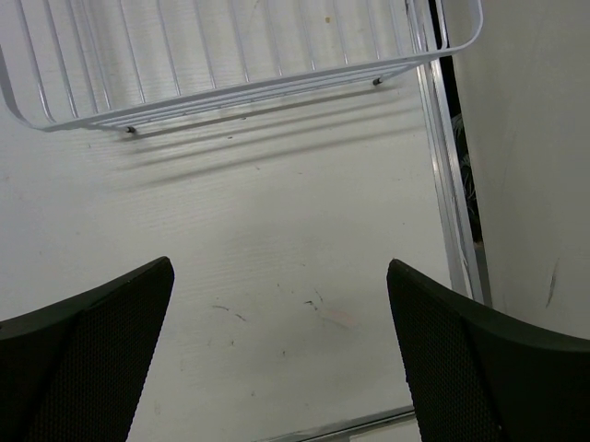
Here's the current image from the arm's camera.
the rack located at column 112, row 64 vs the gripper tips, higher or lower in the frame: Higher.
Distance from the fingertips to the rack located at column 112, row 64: 29.0cm.
